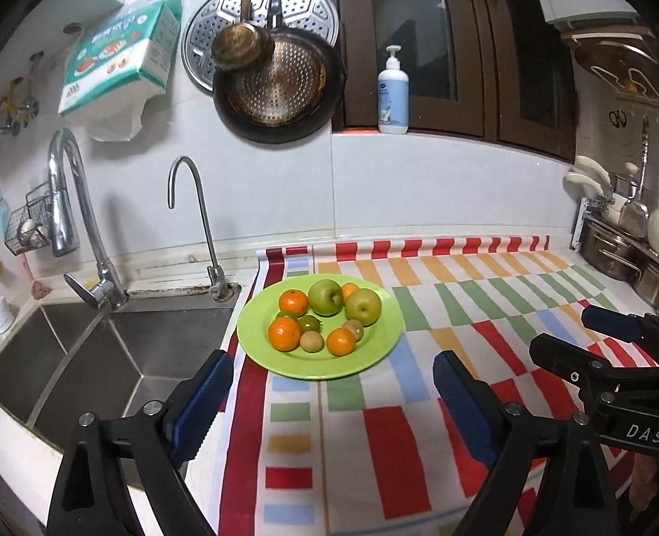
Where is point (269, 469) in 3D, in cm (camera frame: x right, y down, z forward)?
(-5.4, 17.7, 18.5)

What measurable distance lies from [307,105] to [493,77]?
1.578ft

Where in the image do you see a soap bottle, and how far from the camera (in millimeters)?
[392, 97], 424 millimeters

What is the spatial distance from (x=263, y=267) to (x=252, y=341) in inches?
9.51

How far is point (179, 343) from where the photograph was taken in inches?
18.66

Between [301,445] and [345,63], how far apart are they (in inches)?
24.73

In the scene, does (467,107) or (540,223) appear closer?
(467,107)

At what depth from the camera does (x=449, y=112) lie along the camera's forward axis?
491mm

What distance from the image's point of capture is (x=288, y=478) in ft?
0.578

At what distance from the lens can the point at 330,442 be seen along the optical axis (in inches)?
8.26

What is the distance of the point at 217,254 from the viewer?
20.66 inches

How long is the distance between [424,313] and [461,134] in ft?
1.429

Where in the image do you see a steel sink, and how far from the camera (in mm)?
(118, 345), 452 mm

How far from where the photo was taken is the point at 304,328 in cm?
32.7

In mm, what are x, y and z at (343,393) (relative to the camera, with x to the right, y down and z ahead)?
(14, 131, 260)

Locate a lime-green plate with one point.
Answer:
[380,345]

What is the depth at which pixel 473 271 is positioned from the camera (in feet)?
1.564

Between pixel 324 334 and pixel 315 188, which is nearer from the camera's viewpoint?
pixel 324 334

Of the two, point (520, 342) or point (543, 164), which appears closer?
point (520, 342)

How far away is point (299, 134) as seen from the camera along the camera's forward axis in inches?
16.87
